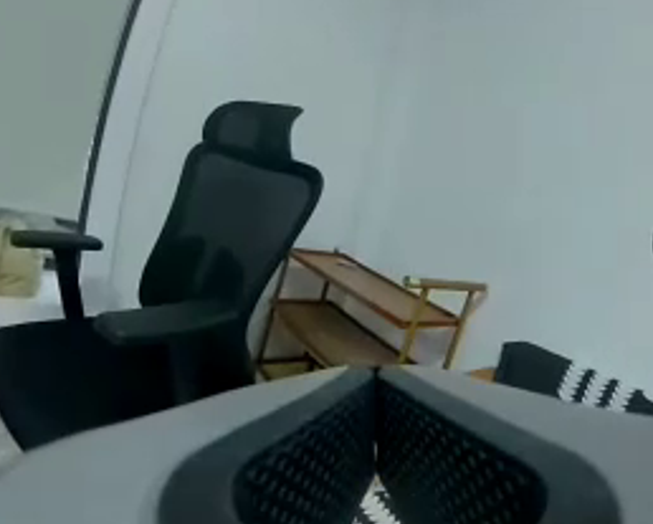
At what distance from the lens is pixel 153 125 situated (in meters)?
1.151

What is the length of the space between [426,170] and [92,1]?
1311 millimetres

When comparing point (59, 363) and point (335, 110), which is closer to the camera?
point (59, 363)

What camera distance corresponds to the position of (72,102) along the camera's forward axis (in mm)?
1072

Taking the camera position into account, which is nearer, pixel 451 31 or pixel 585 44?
pixel 585 44

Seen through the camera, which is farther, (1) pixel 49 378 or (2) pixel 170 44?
(2) pixel 170 44

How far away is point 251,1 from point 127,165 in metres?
0.707

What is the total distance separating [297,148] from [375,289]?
61.9 centimetres

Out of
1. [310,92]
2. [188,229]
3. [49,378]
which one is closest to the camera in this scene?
[49,378]

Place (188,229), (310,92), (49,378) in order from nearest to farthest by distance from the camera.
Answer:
(49,378) < (188,229) < (310,92)

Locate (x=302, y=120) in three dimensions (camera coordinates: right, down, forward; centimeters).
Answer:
(-10.0, -53.3, 138.5)

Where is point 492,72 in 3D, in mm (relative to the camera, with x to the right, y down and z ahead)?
(572, -649, 1135)

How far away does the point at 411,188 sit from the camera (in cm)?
141.9

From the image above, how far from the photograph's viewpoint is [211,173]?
40.69 inches

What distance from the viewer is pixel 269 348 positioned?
1600 millimetres

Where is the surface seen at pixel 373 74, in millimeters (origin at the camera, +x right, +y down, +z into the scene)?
(186, -780, 1460)

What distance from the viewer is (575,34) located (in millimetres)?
890

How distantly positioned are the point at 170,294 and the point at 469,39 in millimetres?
1345

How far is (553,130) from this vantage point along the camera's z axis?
3.187ft

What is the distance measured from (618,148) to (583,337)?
52.7cm

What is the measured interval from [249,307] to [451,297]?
680mm

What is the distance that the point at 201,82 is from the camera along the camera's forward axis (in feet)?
3.852

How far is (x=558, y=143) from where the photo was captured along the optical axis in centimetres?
96.2
